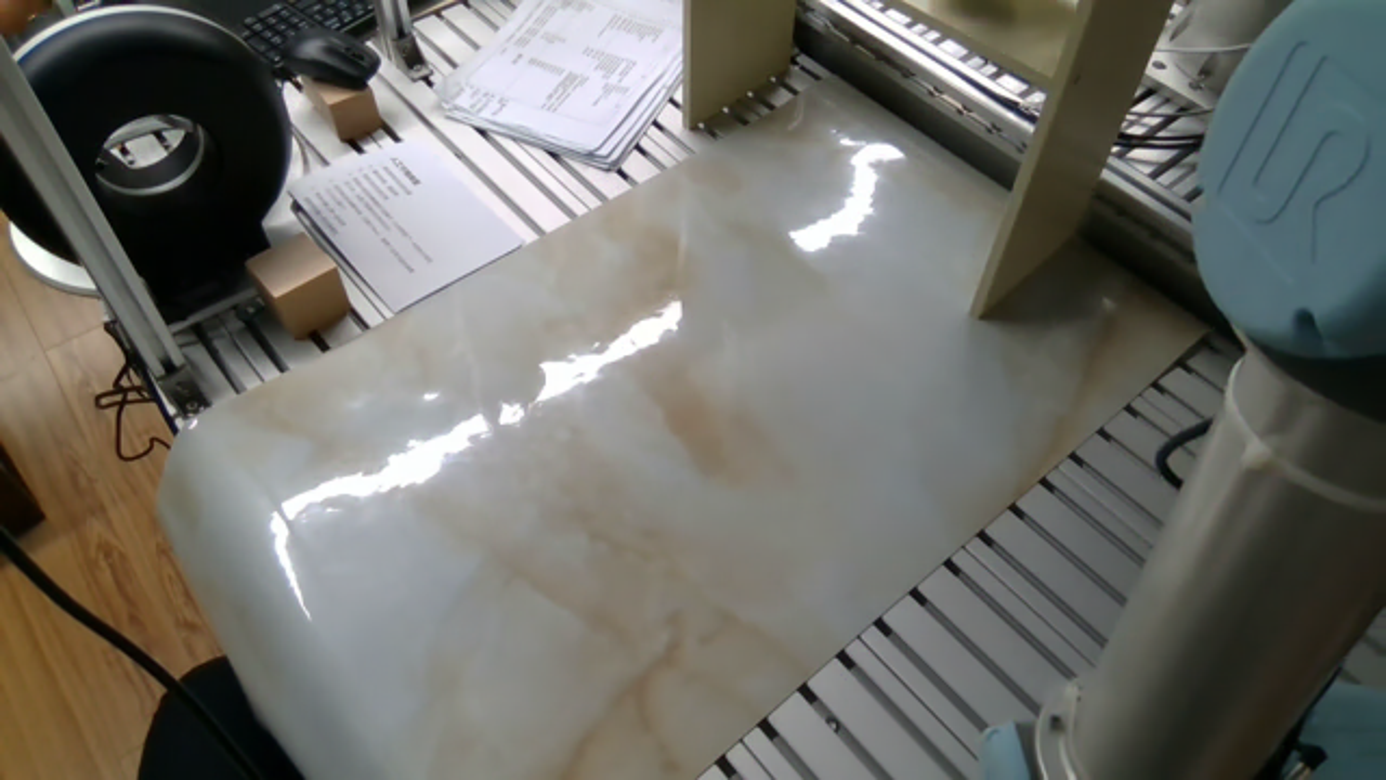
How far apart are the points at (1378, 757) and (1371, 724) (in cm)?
1.9
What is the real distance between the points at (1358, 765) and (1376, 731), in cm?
2.8
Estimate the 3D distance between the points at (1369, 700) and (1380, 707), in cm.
0.6
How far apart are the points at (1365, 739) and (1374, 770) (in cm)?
1.7
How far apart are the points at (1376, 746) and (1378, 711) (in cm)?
2.2
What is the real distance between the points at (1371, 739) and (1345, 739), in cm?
1.6
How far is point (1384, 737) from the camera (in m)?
0.545
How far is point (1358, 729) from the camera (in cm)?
54.6
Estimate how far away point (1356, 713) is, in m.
0.552
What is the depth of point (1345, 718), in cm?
54.9
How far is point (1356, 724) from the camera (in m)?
0.548
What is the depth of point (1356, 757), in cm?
53.5
